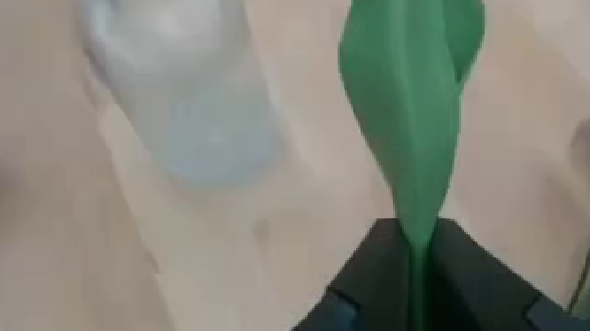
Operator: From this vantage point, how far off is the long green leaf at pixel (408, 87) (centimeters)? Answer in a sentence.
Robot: From where the picture was taken, the long green leaf at pixel (408, 87) is about 9.2 centimeters away.
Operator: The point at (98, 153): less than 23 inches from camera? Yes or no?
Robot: Yes.
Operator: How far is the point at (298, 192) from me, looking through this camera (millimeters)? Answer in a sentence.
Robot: The z-distance from the camera to the point at (298, 192) is 277 millimeters.
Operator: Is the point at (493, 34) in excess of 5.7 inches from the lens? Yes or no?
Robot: Yes.
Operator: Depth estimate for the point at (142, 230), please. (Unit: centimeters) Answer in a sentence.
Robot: The point at (142, 230) appears at a camera distance of 27.9 centimeters.
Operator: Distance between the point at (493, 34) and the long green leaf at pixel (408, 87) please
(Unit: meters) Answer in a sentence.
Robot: The point at (493, 34) and the long green leaf at pixel (408, 87) are 0.238 meters apart.
